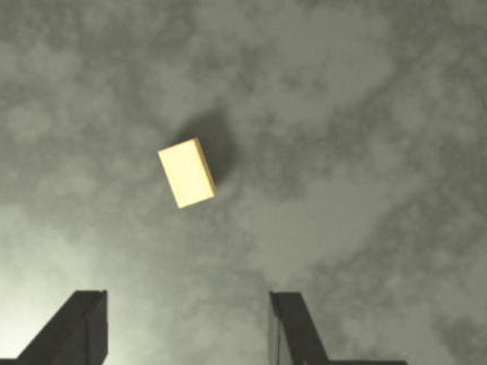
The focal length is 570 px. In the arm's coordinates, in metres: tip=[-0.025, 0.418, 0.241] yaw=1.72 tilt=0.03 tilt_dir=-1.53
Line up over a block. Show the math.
Block: pixel (188, 172)
Where the gripper would land: (220, 204)
Offset right in the image ≈ -0.019 m
Offset up in the image ≈ 0.023 m
Image right, in the arm's axes = (cos(yaw), sin(yaw)) = (cos(1.72), sin(1.72)) = (-0.149, 0.989)
Image up, in the arm's axes = (-sin(yaw), cos(yaw)) = (-0.989, -0.149)
Move = offset right × image right + offset up × image up = -0.019 × (-0.149, 0.989) + 0.023 × (-0.989, -0.149) = (-0.020, -0.022) m
Goal = tip + move = (-0.025, 0.418) + (-0.020, -0.022) = (-0.045, 0.396) m
Length of the move = √((-0.020)² + (-0.022)²) = 0.030 m
Already lined up (within 0.02 m)? 0.030 ≥ 0.02, so no
